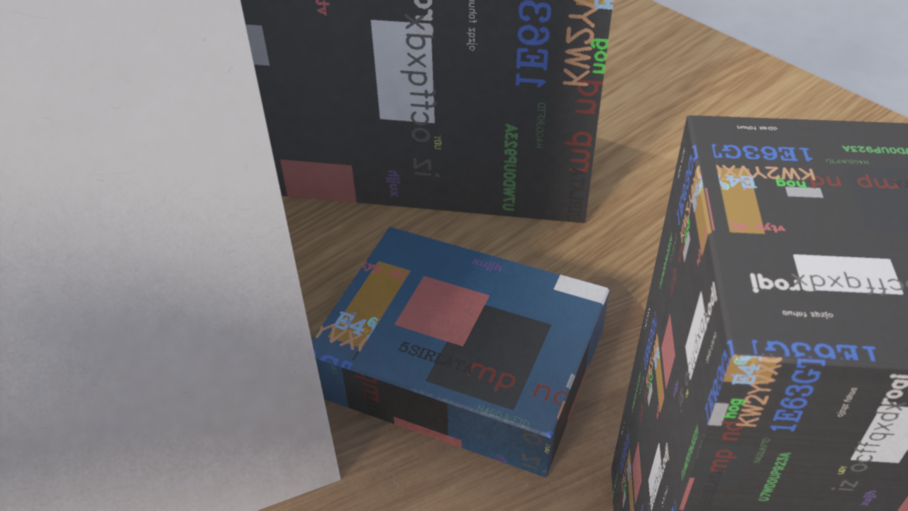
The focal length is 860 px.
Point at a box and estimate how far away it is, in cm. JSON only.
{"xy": [462, 347], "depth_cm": 29.9}
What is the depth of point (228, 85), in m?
0.18
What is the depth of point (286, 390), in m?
0.25
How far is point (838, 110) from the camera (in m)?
0.44
